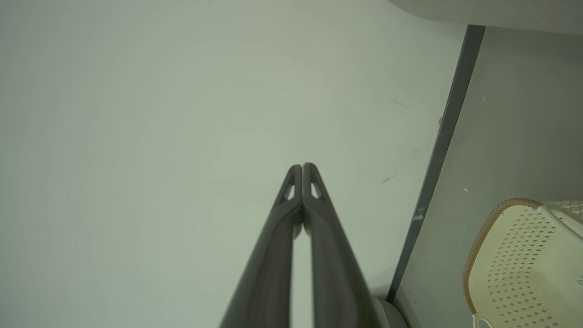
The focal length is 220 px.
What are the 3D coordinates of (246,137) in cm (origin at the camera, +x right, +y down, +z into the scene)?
(-11.7, -6.0, 55.5)

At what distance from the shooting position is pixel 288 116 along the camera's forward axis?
53.8 centimetres

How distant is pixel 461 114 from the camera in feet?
1.896

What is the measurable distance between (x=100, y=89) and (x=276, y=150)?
39.5 cm

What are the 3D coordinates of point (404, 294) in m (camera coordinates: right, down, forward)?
(0.508, 0.614, 1.020)

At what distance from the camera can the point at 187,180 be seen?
0.588m

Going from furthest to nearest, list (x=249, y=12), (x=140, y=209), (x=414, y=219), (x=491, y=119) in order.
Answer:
1. (x=414, y=219)
2. (x=140, y=209)
3. (x=491, y=119)
4. (x=249, y=12)

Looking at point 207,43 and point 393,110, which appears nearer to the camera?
point 207,43

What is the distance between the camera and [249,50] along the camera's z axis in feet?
1.469

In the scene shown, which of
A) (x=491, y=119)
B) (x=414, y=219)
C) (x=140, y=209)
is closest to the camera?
(x=491, y=119)

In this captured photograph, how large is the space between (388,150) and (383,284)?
80.0 cm

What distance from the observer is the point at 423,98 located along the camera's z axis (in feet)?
1.816

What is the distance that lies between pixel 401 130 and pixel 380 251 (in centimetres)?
55.7

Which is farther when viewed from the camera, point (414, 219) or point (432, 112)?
point (414, 219)

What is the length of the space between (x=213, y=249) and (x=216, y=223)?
5.05 inches

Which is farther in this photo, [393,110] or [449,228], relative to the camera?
[449,228]

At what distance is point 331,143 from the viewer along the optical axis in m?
0.595

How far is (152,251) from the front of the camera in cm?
70.4

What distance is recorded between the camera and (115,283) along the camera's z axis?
30.23 inches

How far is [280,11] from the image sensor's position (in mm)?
416

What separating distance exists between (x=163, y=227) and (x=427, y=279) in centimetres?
93.2

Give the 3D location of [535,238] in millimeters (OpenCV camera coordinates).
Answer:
(422, 136, 372)

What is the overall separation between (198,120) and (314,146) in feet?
0.954
